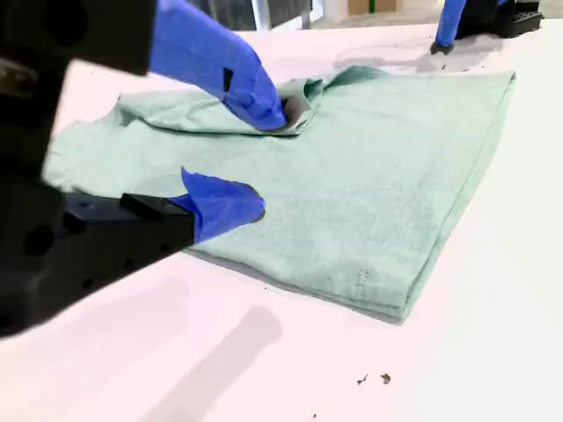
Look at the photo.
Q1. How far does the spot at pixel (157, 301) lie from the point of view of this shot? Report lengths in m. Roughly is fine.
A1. about 0.15 m

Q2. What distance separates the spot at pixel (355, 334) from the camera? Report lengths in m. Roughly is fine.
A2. about 0.13 m

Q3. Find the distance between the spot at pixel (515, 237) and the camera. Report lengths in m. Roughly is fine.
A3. about 0.16 m

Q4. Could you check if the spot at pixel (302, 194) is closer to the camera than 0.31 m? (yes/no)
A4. yes

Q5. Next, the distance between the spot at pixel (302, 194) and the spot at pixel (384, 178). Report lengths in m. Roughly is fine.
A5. about 0.05 m

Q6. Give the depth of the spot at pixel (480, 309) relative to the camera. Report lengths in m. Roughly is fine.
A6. about 0.13 m

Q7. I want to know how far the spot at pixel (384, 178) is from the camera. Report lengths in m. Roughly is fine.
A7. about 0.21 m

